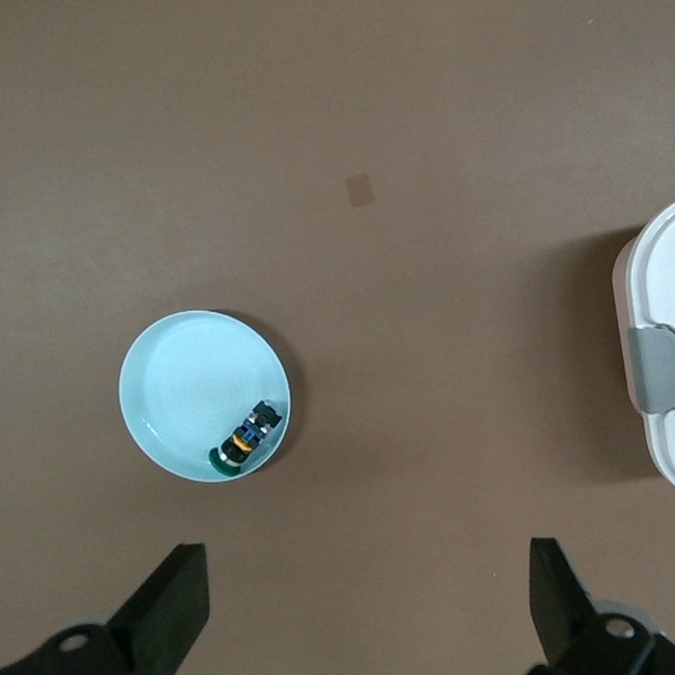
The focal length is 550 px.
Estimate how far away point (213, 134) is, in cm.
54.3
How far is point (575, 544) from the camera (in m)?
0.581
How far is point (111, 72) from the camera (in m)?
0.542
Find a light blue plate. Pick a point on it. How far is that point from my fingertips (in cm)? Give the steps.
Where the fingertips would meet: pixel (372, 549), depth: about 16.4 cm
Light blue plate: pixel (197, 369), depth: about 58.2 cm
Ahead = object depth - fingertip depth = 58.2 - 16.4 = 41.8 cm
Right of the fingertips: about -21.3 cm
Down from the fingertips: about -3.5 cm
Straight-line distance = sqrt(ahead^2 + right^2 + down^2) = sqrt(41.8^2 + (-21.3)^2 + (-3.5)^2) = 47.0 cm
